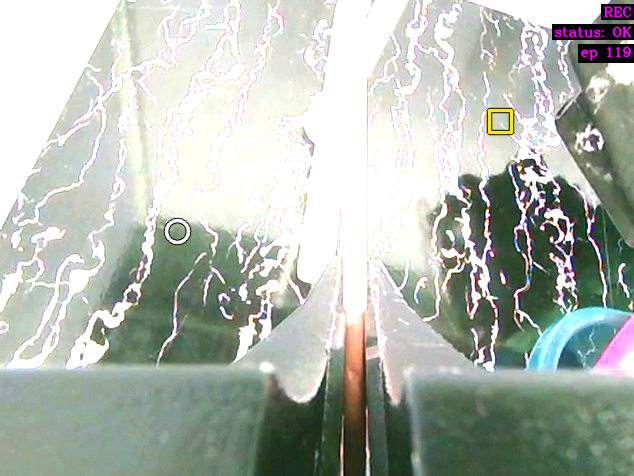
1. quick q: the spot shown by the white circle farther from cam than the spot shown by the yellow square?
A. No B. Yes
A
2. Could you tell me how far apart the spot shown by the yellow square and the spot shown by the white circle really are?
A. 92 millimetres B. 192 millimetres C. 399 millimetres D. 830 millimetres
C
